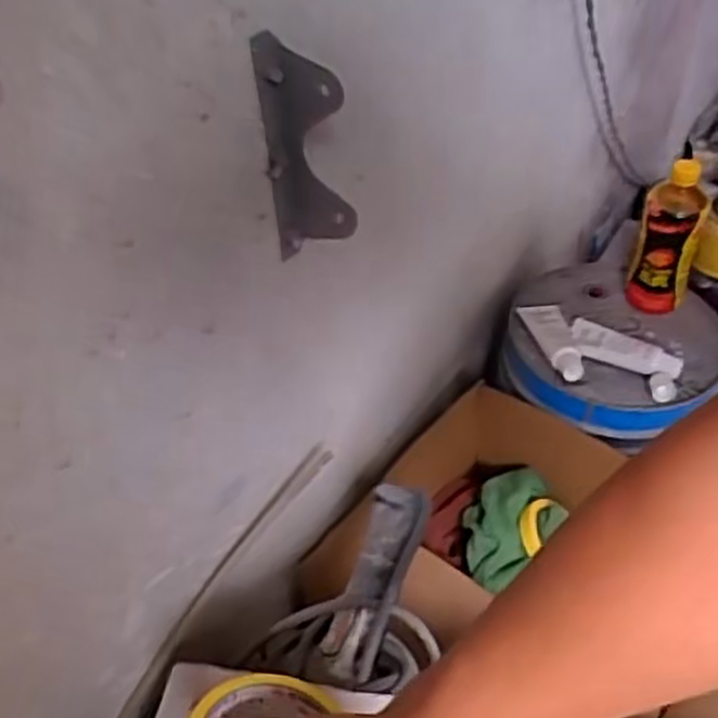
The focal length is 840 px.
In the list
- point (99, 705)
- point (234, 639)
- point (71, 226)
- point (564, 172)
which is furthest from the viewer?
point (564, 172)

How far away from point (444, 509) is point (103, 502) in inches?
21.57

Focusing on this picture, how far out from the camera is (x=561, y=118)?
1.196 m

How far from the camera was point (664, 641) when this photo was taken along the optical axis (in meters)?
0.340

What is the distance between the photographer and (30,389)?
1.490ft

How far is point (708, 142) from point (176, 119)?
76.09 inches

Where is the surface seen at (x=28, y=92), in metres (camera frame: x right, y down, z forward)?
(-0.153, -0.124, 0.386)

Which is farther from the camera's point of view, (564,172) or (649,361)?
(564,172)

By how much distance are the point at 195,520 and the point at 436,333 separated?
0.467m

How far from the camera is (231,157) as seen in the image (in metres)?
0.525

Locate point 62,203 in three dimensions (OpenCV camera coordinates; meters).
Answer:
(-0.152, -0.080, 0.426)

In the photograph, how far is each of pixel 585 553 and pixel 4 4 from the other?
1.131ft

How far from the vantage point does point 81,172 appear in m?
0.429

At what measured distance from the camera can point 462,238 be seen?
96.6 cm

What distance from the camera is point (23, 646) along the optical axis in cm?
52.5

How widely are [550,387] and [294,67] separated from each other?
559mm

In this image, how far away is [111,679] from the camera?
0.621 m

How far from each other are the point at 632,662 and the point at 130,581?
1.225 ft

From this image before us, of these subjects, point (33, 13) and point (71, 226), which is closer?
point (33, 13)

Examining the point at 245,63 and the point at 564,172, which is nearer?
the point at 245,63

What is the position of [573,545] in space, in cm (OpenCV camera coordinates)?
(9.2, 8.0, 36.1)

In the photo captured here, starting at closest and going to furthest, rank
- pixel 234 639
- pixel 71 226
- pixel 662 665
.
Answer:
pixel 662 665
pixel 71 226
pixel 234 639

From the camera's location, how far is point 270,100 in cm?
53.4
